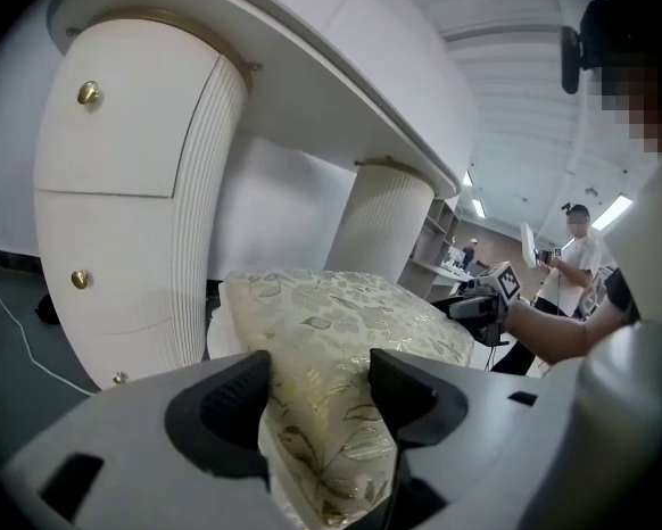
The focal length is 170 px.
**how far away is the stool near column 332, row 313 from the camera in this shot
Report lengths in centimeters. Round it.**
13 cm

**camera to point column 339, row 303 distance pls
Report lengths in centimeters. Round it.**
14 cm

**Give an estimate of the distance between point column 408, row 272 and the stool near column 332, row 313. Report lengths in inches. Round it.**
47 in

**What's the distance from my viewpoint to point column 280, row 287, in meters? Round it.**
0.14 m

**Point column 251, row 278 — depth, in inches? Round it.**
6 in

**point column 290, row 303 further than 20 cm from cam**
no

